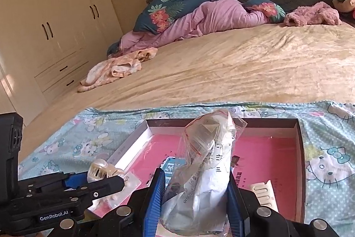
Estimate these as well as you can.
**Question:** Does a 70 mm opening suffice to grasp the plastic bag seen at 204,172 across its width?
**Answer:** yes

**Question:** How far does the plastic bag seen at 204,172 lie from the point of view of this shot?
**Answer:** about 98 mm

